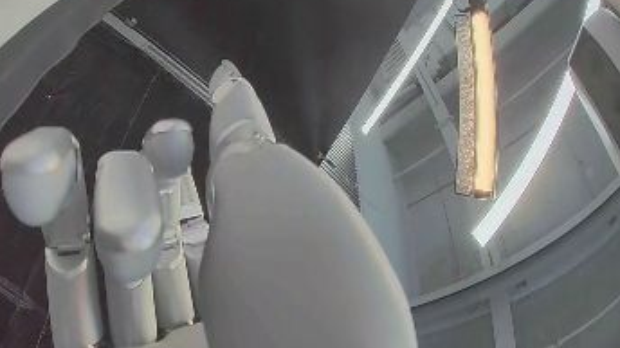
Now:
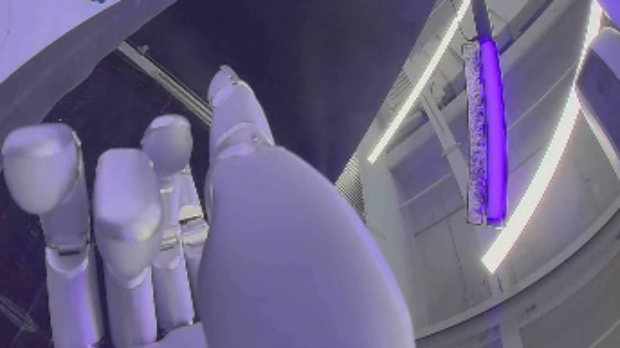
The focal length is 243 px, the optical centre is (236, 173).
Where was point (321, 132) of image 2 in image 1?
[313, 101]
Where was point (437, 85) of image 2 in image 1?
[431, 58]
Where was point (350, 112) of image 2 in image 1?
[342, 82]
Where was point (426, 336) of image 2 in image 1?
[418, 305]
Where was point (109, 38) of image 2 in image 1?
[92, 10]
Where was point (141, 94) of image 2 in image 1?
[129, 66]
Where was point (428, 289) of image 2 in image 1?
[420, 260]
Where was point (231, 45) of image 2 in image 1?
[220, 16]
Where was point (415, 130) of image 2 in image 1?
[409, 102]
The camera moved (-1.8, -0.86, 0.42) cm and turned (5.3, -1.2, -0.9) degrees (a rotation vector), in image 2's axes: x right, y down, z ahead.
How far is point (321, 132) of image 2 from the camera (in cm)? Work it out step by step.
Match in image 1: (313, 101)
Lens distortion: too large to triangulate
Depth ≈ 137.1 cm
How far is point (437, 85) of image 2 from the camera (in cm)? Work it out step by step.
Match in image 1: (431, 58)
Lens distortion: too large to triangulate
Depth ≈ 272.6 cm
